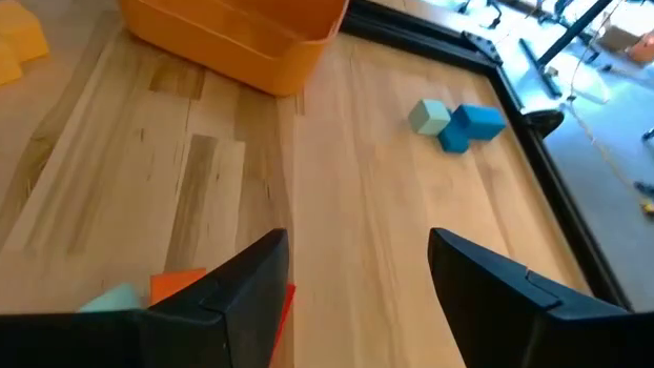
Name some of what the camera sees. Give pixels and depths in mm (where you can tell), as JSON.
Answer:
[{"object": "orange block", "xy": [175, 280], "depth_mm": 196}, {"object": "red block", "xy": [288, 299]}]

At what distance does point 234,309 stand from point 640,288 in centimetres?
236.2

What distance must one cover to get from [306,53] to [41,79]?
0.211 metres

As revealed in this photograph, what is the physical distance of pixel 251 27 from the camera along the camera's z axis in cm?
39.5

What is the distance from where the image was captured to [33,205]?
0.217 meters

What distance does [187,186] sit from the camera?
26.2cm

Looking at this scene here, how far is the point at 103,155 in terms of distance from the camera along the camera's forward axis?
9.92 inches

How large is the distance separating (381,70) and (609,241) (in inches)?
81.97

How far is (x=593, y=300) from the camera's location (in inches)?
2.42

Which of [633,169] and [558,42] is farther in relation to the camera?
[558,42]

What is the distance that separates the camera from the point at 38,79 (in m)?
0.267

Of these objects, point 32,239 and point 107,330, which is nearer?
point 107,330

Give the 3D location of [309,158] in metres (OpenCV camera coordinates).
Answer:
(-0.016, -0.024, 0.319)

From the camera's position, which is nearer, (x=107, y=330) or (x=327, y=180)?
(x=107, y=330)

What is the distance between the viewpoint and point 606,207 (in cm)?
201.6

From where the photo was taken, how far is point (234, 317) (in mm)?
63

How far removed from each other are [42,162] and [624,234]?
2553 millimetres

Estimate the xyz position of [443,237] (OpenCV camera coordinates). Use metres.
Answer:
(0.033, 0.015, 0.096)
